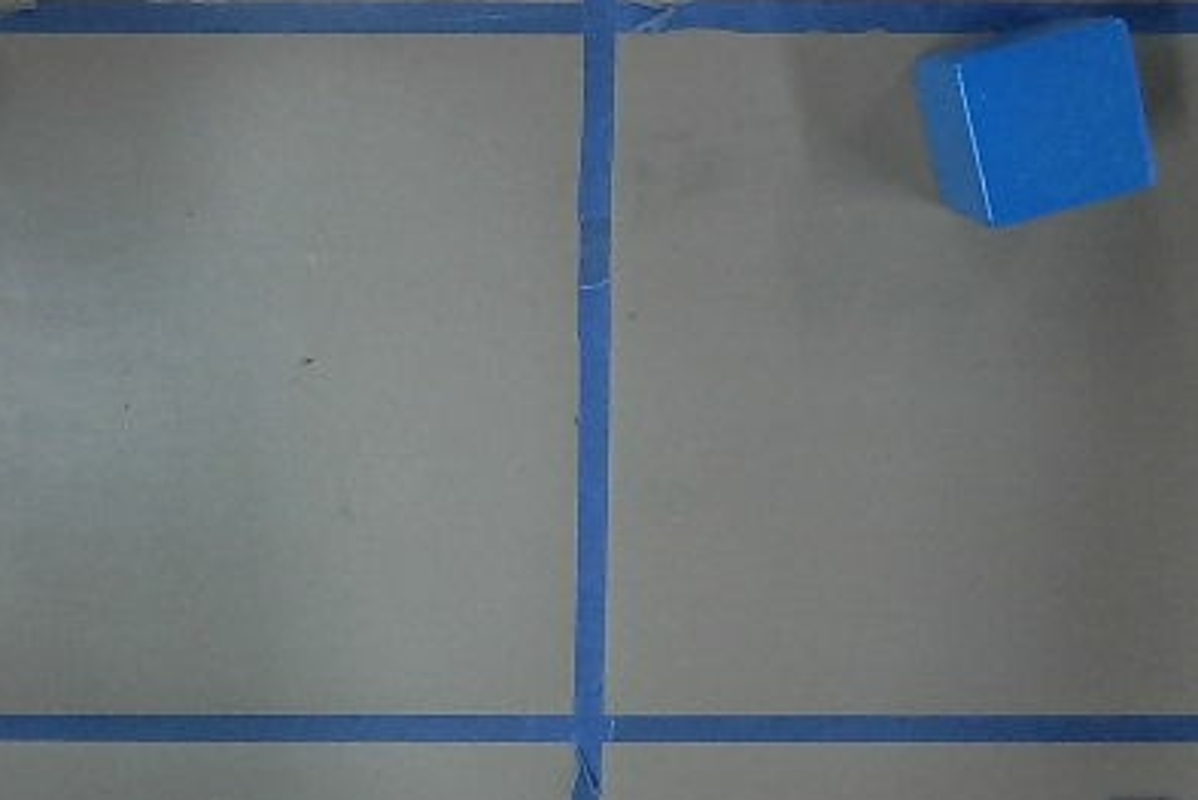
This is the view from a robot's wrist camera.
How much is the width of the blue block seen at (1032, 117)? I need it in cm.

About 6.1 cm, judging by the image.

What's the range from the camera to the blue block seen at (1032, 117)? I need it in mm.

Approximately 396 mm.

